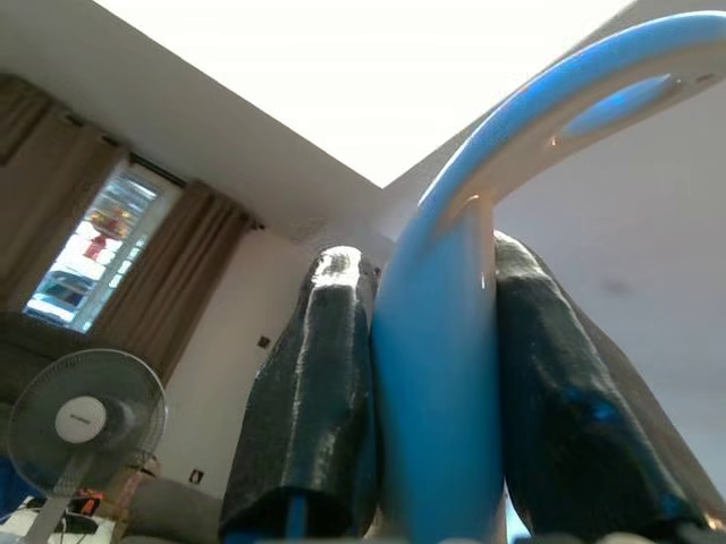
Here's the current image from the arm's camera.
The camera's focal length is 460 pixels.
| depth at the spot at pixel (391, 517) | 6.6 cm. |
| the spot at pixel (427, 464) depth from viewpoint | 6.5 cm. |
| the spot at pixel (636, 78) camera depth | 6.2 cm. |
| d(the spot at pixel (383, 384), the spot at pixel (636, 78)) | 5.5 cm. |
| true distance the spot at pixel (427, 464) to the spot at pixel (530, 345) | 2.2 cm. |
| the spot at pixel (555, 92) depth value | 6.3 cm. |
